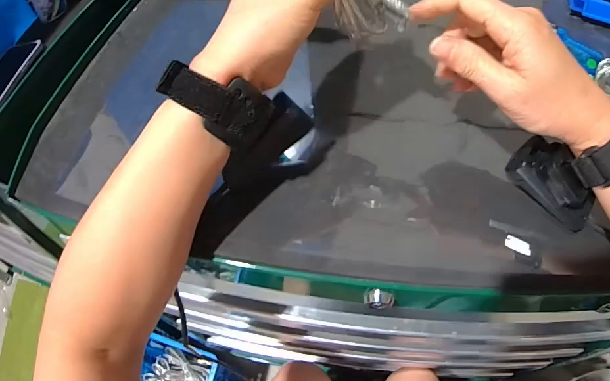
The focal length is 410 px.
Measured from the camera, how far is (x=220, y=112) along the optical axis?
0.211 meters

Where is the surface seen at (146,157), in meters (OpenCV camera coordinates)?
(-0.089, -0.017, 0.216)

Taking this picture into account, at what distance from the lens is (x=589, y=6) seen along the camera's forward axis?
35.5cm

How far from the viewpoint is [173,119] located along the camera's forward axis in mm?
216

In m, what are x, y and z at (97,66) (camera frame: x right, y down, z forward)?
(-0.238, -0.131, 0.399)

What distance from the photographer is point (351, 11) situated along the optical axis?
23.7 centimetres

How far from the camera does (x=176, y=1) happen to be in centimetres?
46.3

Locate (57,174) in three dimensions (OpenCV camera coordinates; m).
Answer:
(-0.224, -0.007, 0.318)

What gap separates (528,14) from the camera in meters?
0.188

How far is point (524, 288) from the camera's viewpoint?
0.775ft

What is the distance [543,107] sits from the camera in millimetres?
199

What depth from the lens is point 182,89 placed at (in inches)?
8.33
